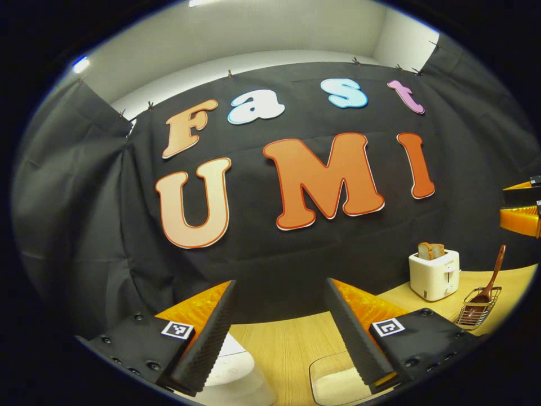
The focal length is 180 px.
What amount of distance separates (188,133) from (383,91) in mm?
899

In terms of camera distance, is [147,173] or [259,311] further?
[147,173]

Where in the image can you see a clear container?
(335, 380)

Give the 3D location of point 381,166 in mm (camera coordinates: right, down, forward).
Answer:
(355, -137, 488)

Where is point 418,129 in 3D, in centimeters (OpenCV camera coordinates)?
(59.4, -34.6, 48.6)

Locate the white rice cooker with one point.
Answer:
[234, 372]

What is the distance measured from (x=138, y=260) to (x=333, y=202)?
0.739 m

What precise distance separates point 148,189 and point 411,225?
1005 mm

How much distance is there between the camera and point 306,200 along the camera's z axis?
477 mm

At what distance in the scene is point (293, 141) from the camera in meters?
0.509

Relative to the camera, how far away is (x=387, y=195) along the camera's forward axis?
474 millimetres

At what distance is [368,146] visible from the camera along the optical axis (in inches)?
19.83

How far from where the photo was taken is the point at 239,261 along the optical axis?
0.473 metres

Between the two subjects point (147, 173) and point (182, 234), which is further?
point (147, 173)

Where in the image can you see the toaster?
(434, 273)

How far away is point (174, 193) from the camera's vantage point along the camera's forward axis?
0.544 m

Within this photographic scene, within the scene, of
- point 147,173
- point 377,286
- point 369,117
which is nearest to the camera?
point 377,286

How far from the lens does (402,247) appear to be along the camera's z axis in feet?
1.508

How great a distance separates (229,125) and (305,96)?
32.6cm

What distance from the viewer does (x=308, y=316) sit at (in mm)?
475
